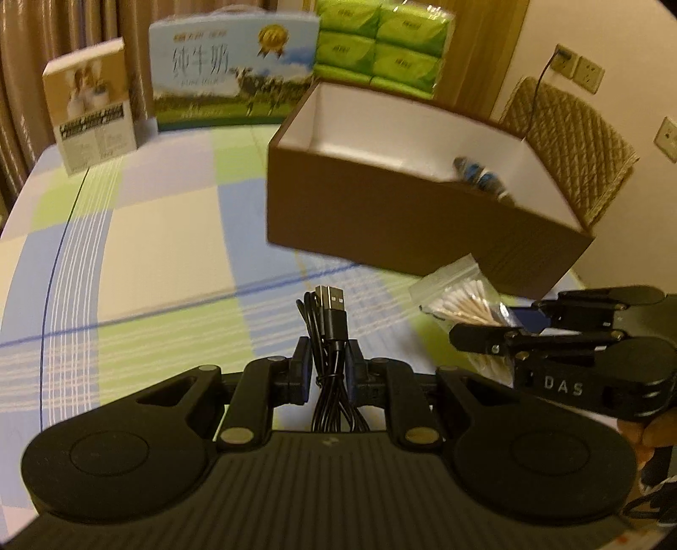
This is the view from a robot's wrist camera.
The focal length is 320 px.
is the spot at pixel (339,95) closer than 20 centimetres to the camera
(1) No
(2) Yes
(1)
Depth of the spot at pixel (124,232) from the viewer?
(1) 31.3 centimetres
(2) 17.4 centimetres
(1)
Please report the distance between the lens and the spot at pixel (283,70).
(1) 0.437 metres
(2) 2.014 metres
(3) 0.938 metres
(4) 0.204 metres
(1)
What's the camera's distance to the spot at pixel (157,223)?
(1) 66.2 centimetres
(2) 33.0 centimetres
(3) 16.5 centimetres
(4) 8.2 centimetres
(2)
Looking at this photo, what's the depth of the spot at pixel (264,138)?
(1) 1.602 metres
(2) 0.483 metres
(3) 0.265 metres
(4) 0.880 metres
(2)
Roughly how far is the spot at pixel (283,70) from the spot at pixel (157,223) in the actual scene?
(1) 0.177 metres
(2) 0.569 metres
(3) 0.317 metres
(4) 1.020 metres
(3)
